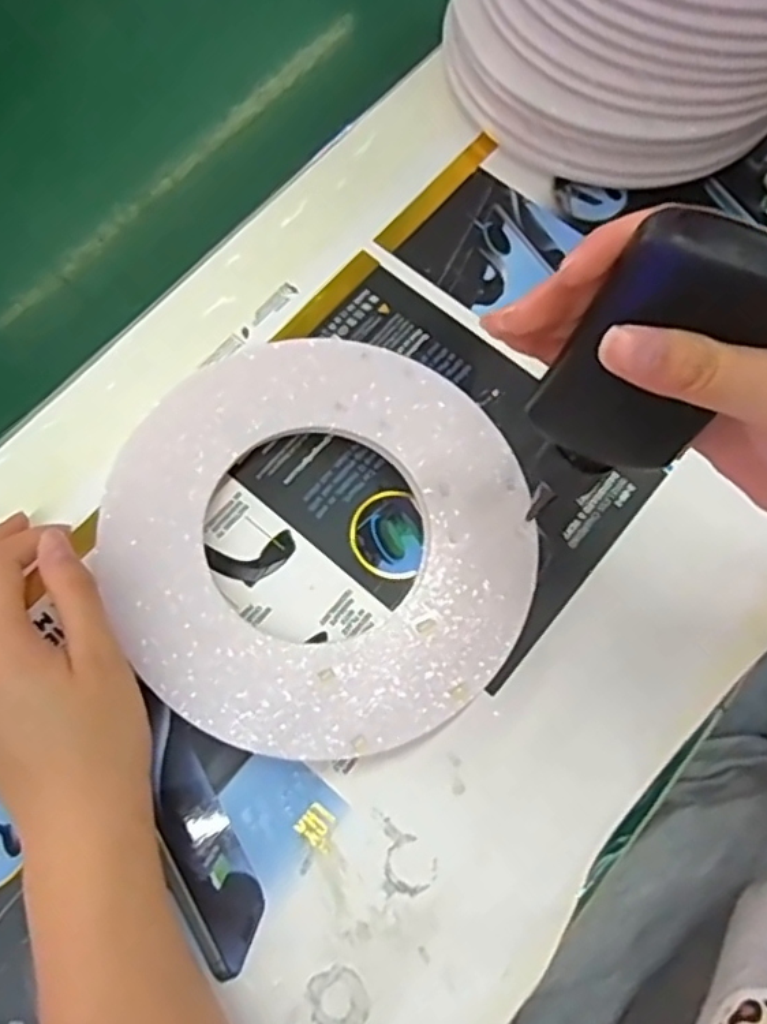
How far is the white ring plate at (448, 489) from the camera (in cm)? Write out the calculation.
Edge pixels: (89, 559), (536, 559)
Real span: about 20.3 cm
Span in the image = 536 - 89 = 447 px
Focal length: about 780 px
Depth = focal length * real span / span in the image = 780 * 20.3 / 447 = 35.4 cm
